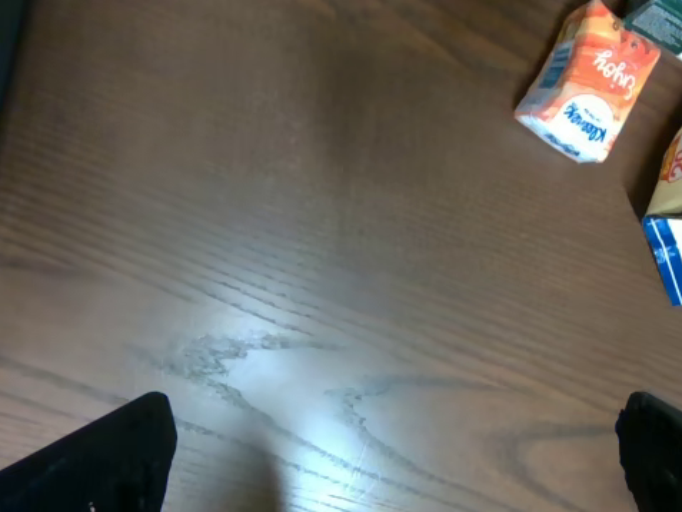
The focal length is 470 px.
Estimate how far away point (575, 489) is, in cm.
32.4
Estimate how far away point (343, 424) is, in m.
0.291
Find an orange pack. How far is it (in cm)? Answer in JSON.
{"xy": [575, 106], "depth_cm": 24.6}
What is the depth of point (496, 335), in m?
0.297
